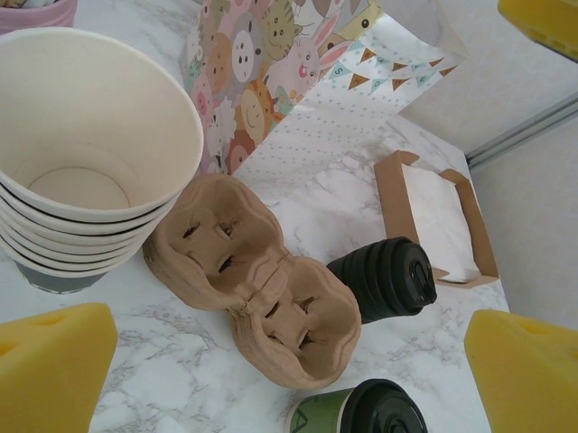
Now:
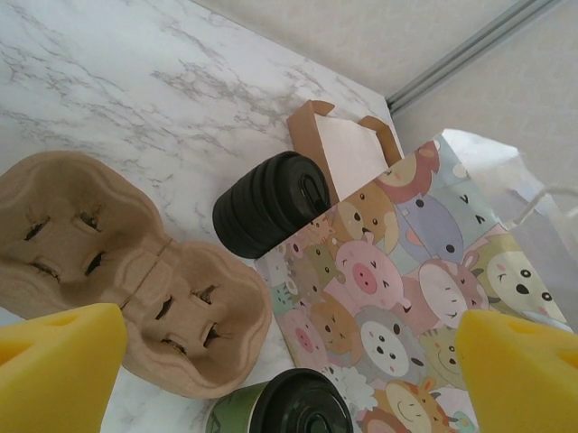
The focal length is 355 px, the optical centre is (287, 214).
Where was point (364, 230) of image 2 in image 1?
moved
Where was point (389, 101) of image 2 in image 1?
[468, 156]
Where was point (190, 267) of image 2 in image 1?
[297, 278]
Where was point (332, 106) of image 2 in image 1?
[417, 157]
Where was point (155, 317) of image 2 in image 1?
[265, 316]
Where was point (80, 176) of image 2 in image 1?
[229, 194]
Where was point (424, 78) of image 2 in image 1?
[507, 138]
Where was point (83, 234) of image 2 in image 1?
[220, 240]
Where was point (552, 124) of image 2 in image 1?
out of view
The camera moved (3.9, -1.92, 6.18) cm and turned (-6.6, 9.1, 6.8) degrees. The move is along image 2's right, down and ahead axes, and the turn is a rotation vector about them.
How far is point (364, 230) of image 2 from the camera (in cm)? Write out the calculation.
Match in image 1: it moved, so can't triangulate
Depth by eye ≈ 27.4 cm
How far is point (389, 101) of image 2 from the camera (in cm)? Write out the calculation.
Match in image 1: (468, 156)
Lens distortion: small
Without the rotation = (468, 156) rotated by (6.6, -9.1, -6.8) degrees = (396, 101)
Parallax in x = 396 − 389 = 7 px, too small to triangulate
Depth by eye ≈ 88.2 cm
